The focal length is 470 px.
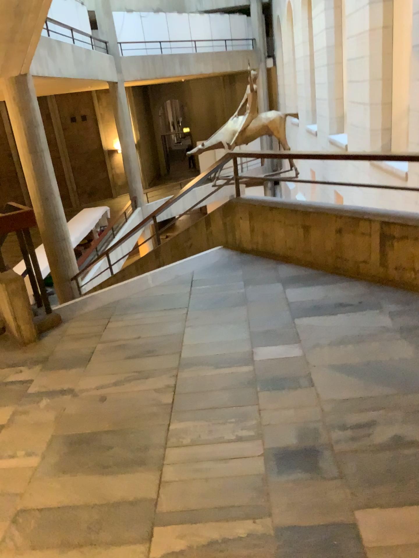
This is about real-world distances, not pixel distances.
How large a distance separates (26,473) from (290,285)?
7.55 ft

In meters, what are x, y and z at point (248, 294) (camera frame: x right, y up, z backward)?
(0.31, -0.17, -3.64)

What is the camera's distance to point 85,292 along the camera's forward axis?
13.5ft

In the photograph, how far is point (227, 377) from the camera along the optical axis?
8.68 feet

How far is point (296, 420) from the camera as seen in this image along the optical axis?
87.4 inches

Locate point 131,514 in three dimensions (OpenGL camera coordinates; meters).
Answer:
(-0.31, -0.96, -1.85)

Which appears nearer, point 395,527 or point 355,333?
point 395,527

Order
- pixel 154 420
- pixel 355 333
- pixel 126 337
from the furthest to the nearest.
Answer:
pixel 126 337, pixel 355 333, pixel 154 420

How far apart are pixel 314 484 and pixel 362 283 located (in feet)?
6.64

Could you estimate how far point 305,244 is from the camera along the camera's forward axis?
4031mm

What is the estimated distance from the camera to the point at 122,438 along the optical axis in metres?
2.27

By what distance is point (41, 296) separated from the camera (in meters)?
3.46

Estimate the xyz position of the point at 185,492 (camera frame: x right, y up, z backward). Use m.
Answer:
(-0.09, -0.90, -1.91)

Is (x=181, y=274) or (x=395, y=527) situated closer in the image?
(x=395, y=527)

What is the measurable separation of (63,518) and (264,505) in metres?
0.80

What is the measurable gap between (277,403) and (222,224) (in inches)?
108

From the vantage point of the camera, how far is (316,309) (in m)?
3.24

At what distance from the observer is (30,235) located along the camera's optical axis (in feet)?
10.8

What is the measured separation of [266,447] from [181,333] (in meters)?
1.25

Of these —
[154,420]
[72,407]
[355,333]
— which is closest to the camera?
[154,420]

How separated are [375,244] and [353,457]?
1.95m

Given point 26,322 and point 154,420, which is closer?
point 154,420

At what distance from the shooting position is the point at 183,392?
2562mm
